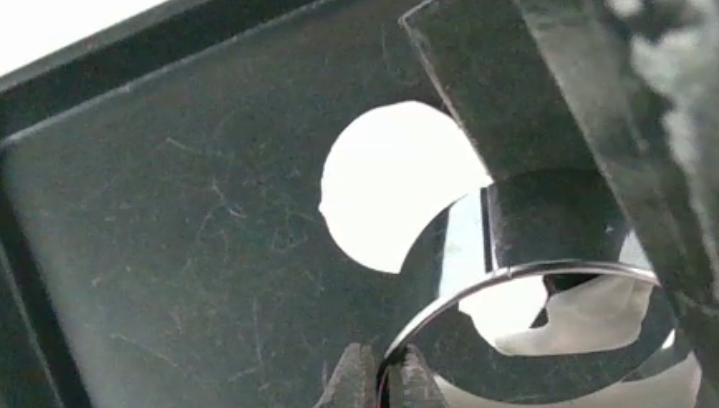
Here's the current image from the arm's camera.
Check which of point (136, 27) and point (535, 111) is farther from the camera. Point (136, 27).
Check which of point (285, 42) and point (446, 301) is farther from the camera. Point (285, 42).
For this image, determine the depth of point (60, 45). Write numbers in words. Thirty-one centimetres.
Point (221, 294) — depth? Write numbers in words. Thirty centimetres.
